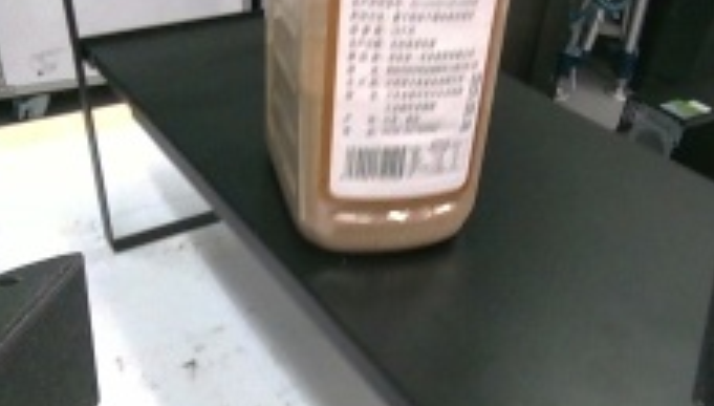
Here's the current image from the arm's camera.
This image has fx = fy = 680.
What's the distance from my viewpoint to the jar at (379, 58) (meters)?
about 0.214 m
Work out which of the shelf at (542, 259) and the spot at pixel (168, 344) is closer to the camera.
the shelf at (542, 259)
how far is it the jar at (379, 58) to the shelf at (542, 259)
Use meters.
about 0.100 m
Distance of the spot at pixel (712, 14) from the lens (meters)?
about 2.138 m
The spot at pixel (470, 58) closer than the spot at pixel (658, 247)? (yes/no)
yes
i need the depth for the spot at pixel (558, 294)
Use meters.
about 0.241 m
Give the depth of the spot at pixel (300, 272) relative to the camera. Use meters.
about 0.240 m
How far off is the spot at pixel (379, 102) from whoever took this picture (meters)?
about 0.221 m
